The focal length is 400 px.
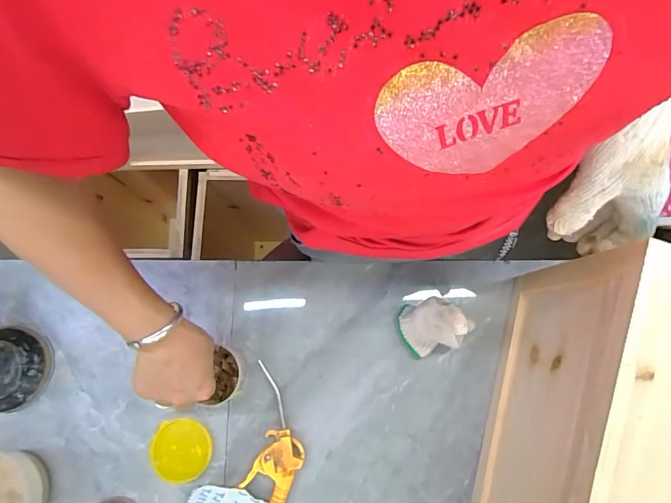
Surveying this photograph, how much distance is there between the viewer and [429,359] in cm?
55.0

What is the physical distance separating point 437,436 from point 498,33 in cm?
50.5

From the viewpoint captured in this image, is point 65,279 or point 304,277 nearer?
point 65,279

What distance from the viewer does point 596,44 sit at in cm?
15.4

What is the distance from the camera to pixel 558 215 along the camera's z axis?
0.369m

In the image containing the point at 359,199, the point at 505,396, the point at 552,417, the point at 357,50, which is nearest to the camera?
the point at 357,50

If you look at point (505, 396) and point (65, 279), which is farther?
point (505, 396)

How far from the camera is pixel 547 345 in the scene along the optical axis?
45.6 centimetres

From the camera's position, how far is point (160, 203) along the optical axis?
45.28 inches

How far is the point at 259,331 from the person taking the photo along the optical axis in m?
0.558

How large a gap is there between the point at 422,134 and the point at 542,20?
0.057m

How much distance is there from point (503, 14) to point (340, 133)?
7.3 cm

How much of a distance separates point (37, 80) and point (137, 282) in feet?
0.655

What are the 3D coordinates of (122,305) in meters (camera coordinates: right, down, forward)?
(-0.193, 0.050, 0.354)

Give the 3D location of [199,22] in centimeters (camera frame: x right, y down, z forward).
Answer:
(-5.2, -8.7, 15.8)

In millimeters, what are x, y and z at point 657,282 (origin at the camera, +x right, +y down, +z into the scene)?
(256, 26, 324)

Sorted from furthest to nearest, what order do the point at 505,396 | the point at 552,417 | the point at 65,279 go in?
the point at 505,396 > the point at 552,417 > the point at 65,279

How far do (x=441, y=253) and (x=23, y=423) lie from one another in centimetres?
59.2

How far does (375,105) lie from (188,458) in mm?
527

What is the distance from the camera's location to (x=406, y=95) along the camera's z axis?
170 mm

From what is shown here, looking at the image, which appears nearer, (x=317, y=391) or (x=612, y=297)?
(x=612, y=297)

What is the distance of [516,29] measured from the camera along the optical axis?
0.149 meters

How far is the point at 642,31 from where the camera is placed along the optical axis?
6.04 inches
